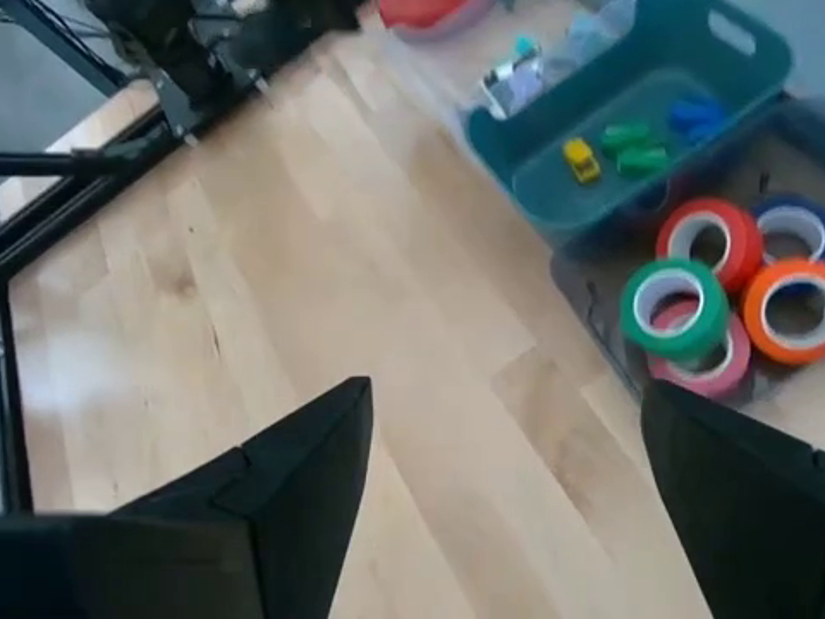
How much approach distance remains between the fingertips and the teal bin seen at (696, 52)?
Looks like 38.2 cm.
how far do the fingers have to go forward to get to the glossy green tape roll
The glossy green tape roll is 23.7 cm ahead.
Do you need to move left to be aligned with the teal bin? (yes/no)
No
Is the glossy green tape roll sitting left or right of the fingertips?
Going by the photo, right.
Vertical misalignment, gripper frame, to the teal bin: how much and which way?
8.9 cm up in the tool frame.
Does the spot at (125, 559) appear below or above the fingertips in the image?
The spot at (125, 559) appears below the fingertips in the image.
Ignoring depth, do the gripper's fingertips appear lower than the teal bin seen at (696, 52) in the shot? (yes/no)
Yes.
